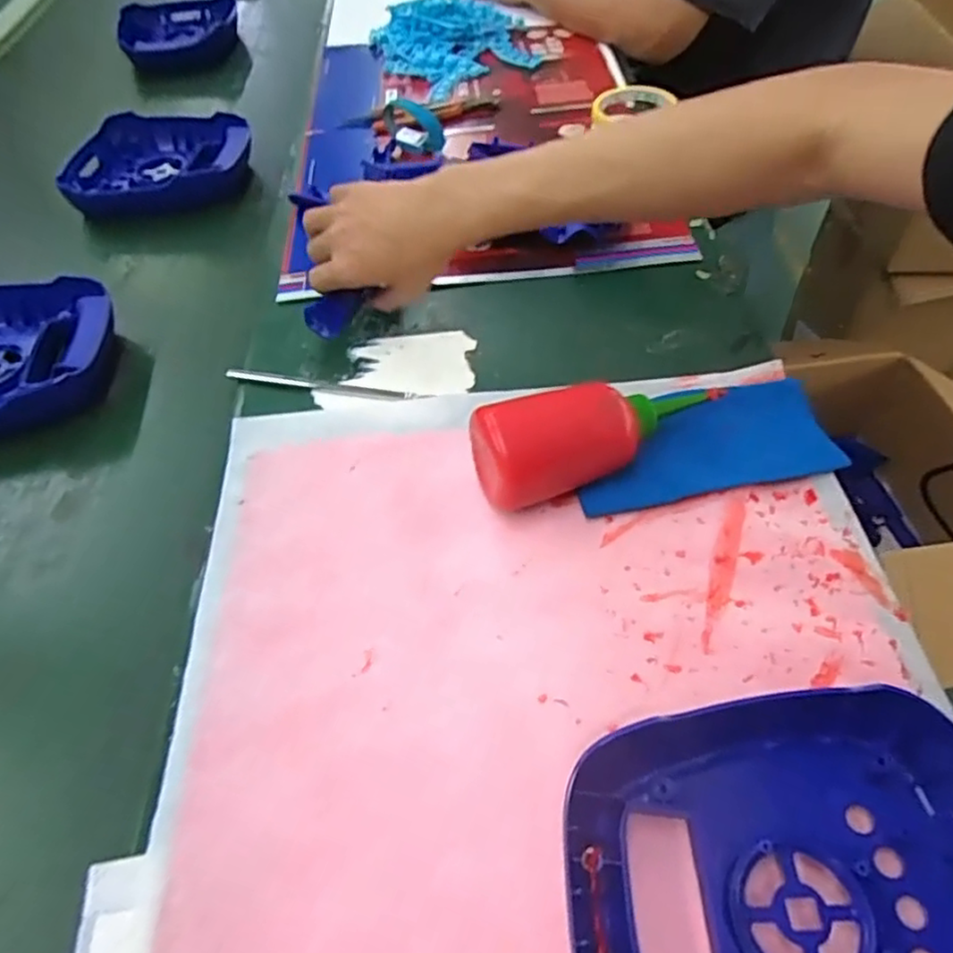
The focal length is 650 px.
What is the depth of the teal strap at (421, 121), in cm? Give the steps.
Edge pixels: (383, 109), (445, 139)
Physical size ≈ 7.3 cm
Size in the image = √((445 - 383)² + (139 - 109)²) = 69 px
Depth = focal length · physical size / size in the image = 650 · 7.3 / 69 = 68.8 cm
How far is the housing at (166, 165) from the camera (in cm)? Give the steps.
Edge pixels: (58, 173), (251, 172)
Physical size ≈ 21.4 cm
Size in the image = √((251 - 58)² + (173 - 172)²) = 193 px
Depth = focal length · physical size / size in the image = 650 · 21.4 / 193 = 72.1 cm
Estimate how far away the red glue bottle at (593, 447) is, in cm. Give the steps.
Edge pixels: (471, 453), (723, 391)
Physical size ≈ 16.5 cm
Size in the image = √((723 - 471)² + (453 - 391)²) = 260 px
Depth = focal length · physical size / size in the image = 650 · 16.5 / 260 = 41.2 cm
